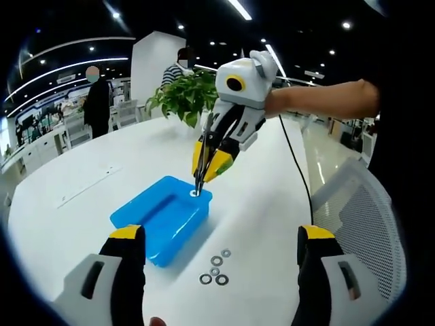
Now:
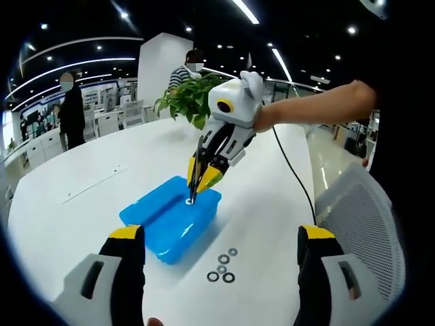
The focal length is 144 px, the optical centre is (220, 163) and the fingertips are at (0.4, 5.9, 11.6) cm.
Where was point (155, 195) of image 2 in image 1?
[146, 195]
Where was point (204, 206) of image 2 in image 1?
[197, 205]
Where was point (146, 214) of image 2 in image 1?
[138, 216]
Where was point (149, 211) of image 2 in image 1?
[142, 212]
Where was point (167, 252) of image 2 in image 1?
[157, 255]
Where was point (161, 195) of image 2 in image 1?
[153, 196]
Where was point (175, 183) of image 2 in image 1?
[166, 182]
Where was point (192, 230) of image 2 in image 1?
[183, 231]
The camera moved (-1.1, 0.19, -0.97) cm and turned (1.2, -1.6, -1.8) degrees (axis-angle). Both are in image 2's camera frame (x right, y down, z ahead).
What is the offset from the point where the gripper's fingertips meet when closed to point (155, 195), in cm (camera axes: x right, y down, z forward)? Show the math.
Match in image 1: (146, 195)
Lens distortion: too large to triangulate
Depth by eye ≈ 26.7 cm
Right of the camera ≈ -13.3 cm
Down from the camera ≈ 6.5 cm
From the fingertips = (right, down, depth) - fingertips = (-13.3, 6.5, 26.7) - (0.4, 5.9, 11.6) = (-13.7, 0.6, 15.1) cm
Would the fingertips close on that exact spot? no
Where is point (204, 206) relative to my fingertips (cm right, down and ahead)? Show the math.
Match in image 1: (197, 205)
Lens distortion: small
With the camera's turn undone = (197, 205) rotated by (-1.2, 1.6, 1.8) degrees = (200, 207)
Shift in x = 200 - 204 = -4 px, too small to triangulate
Depth by eye ≈ 30.3 cm
Right of the camera ≈ -3.4 cm
Down from the camera ≈ 9.3 cm
From the fingertips = (right, down, depth) - fingertips = (-3.4, 9.3, 30.3) - (0.4, 5.9, 11.6) = (-3.8, 3.4, 18.7) cm
Would the fingertips close on that exact spot? no
